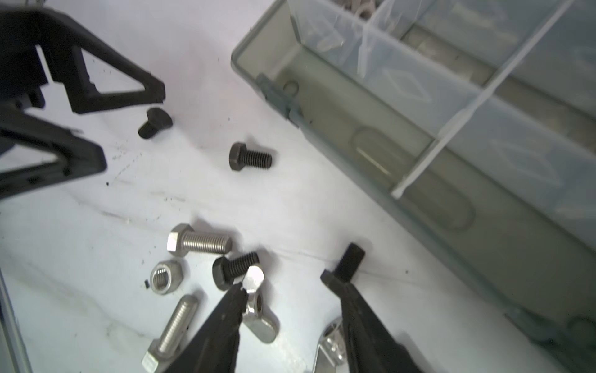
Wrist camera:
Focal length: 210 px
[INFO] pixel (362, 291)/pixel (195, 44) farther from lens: Pixel (195, 44).
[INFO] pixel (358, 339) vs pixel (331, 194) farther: Pixel (331, 194).
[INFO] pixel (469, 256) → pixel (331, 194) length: 9.6 centimeters.
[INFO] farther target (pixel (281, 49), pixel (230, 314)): Pixel (281, 49).
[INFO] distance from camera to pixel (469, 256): 13.6 centimeters.
